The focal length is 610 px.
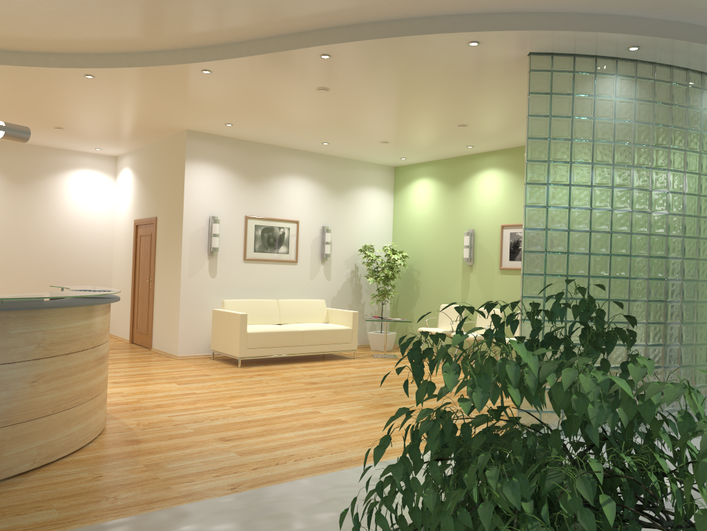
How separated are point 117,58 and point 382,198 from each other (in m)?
5.92

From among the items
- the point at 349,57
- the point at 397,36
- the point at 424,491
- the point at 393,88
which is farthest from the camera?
the point at 393,88

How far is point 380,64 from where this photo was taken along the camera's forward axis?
5.84 m

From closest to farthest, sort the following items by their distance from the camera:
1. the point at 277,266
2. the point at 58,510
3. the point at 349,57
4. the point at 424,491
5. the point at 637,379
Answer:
the point at 637,379 → the point at 424,491 → the point at 58,510 → the point at 349,57 → the point at 277,266

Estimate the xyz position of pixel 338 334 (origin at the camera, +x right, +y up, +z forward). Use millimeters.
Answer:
(-228, -1065, 9398)

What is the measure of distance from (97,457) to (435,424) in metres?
4.34

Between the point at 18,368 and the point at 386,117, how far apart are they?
5350 millimetres

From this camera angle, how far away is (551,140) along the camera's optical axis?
17.7 feet

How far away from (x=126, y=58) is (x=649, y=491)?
6651 mm

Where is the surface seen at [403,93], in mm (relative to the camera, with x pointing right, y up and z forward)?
(553, 1896, 6765)

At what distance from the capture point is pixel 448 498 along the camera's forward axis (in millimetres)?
552

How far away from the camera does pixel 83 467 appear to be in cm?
410

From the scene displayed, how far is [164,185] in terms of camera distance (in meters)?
9.53

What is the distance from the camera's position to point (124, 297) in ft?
35.5

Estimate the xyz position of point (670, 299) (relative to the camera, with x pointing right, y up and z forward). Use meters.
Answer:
(2.90, -0.31, 5.60)

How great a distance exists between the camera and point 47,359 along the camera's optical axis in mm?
4060

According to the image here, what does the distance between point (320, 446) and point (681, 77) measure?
15.2ft

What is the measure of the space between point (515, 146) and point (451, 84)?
10.8ft

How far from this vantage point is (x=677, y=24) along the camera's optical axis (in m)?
4.99

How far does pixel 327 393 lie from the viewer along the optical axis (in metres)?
6.82

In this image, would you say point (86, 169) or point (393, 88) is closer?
point (393, 88)

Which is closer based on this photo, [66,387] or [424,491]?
[424,491]

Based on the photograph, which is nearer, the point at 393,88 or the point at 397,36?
the point at 397,36
